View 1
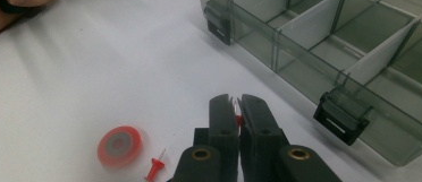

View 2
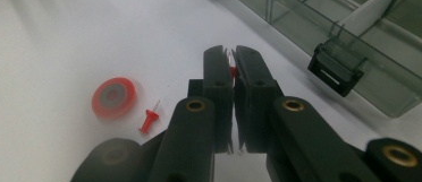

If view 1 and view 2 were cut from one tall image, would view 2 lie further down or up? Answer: Down.
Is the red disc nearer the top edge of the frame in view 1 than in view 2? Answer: No.
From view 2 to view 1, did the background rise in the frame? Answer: No.
